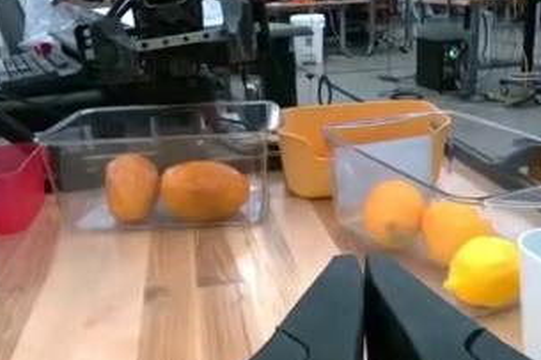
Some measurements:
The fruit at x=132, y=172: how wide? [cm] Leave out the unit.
5.3
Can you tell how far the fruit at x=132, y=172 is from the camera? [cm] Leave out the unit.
58.5
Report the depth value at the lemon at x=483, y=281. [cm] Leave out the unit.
41.6
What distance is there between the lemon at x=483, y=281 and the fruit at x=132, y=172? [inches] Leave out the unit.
14.1
